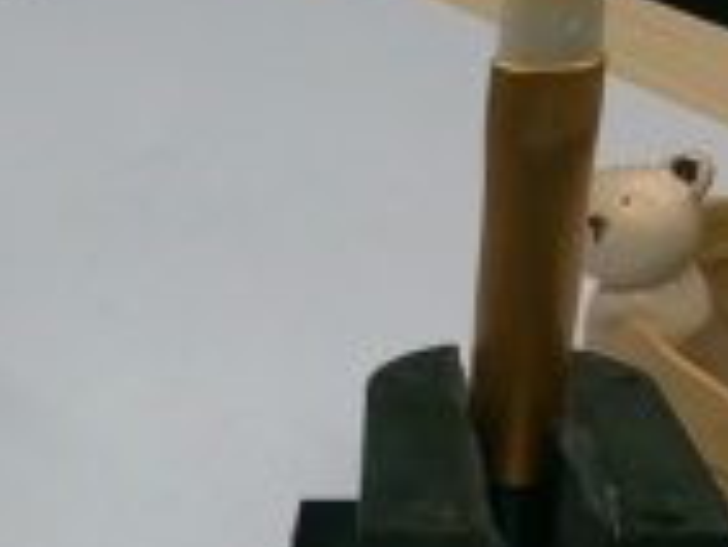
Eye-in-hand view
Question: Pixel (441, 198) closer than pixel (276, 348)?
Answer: No.

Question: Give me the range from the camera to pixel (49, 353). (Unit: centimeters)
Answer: 34.8 centimeters.

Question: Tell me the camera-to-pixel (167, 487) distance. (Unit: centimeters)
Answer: 30.1 centimeters.

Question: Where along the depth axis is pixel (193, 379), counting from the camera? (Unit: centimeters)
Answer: 33.4 centimeters.

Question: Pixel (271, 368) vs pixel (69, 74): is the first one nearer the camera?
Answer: Yes.

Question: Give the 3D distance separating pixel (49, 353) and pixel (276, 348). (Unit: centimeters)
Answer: 7.0 centimeters.

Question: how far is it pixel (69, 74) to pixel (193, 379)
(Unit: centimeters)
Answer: 20.7 centimeters.

